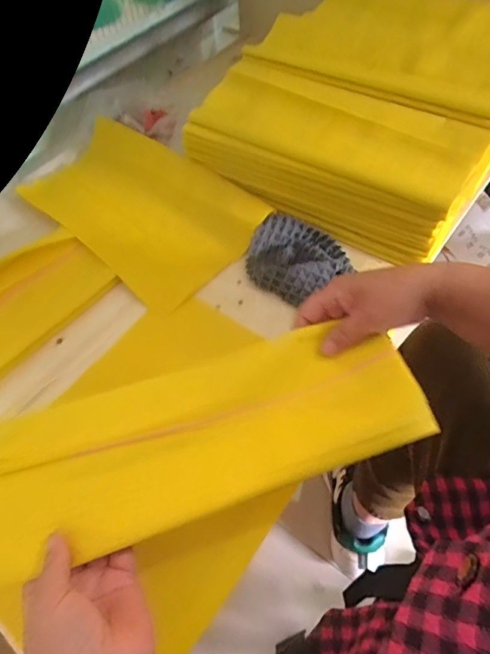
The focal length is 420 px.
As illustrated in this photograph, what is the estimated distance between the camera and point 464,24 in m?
0.585

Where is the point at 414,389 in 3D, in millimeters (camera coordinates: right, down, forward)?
(137, 50, 342)

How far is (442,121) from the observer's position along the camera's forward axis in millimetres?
503

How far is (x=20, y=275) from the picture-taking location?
22.40 inches

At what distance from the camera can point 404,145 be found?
504 mm

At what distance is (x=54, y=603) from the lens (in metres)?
0.260

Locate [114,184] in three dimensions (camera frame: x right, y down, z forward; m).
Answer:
(-0.204, -0.222, 0.661)

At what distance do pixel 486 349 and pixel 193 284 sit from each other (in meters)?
0.359

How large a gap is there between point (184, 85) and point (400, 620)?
1067 millimetres

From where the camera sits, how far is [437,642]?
18.4 cm

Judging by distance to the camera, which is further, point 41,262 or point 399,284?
point 41,262

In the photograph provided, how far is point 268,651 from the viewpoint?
674mm

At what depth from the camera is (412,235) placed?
0.503 meters

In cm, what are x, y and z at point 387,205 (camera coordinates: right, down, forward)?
(16.4, -14.1, 49.0)

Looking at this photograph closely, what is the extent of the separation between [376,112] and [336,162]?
9.2cm

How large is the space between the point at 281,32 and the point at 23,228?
19.61 inches

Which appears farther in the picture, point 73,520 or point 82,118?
point 82,118

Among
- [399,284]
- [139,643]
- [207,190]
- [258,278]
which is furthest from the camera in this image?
[207,190]

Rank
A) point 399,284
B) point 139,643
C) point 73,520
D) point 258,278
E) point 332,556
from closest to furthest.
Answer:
point 139,643 < point 73,520 < point 399,284 < point 258,278 < point 332,556

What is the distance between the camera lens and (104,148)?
2.268 ft

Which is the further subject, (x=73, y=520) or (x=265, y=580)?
(x=265, y=580)

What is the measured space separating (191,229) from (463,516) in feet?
1.551
